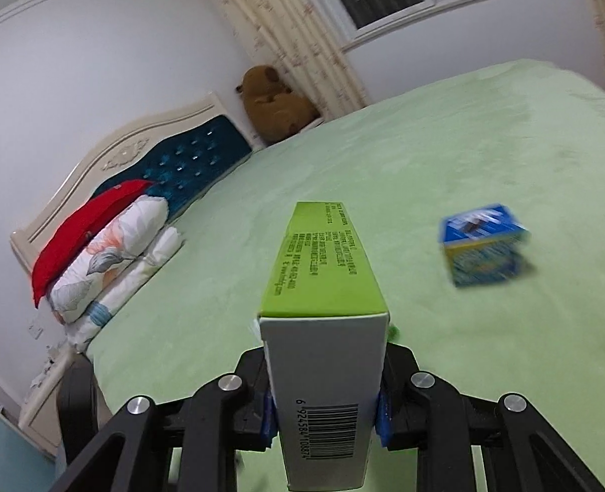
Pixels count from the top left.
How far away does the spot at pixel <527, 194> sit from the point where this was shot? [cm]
It's roughly 32.1 centimeters from the lens.
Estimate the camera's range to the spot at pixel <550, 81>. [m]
It's about 0.564 meters away.
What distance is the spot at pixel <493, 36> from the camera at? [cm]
Looks like 134.8 centimeters.
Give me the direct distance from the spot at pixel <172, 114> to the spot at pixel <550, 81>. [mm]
Looks like 2057 millimeters.
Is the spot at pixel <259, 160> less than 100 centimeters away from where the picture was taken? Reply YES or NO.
NO
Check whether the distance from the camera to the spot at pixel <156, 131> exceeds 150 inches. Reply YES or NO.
NO
